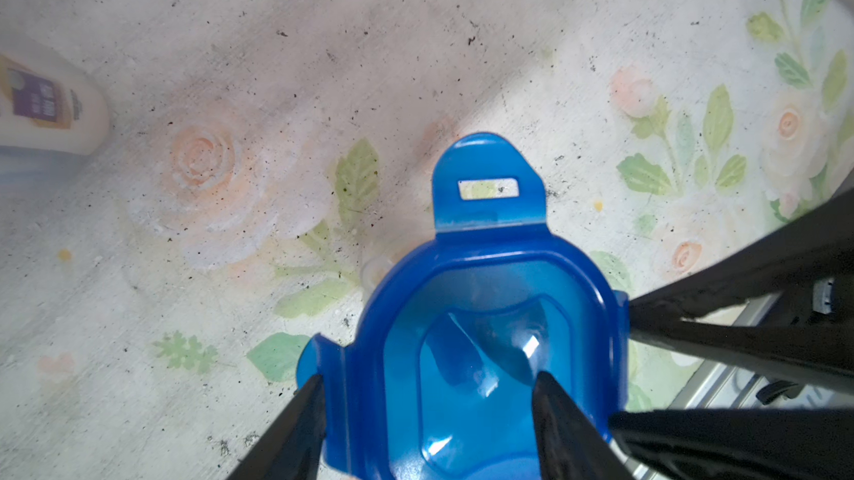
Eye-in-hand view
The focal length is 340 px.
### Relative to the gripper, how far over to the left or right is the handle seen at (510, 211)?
From here, 23 mm right.

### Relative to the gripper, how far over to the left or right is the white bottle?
From here, 172 mm left.

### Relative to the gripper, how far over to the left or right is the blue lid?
From here, 19 mm right.

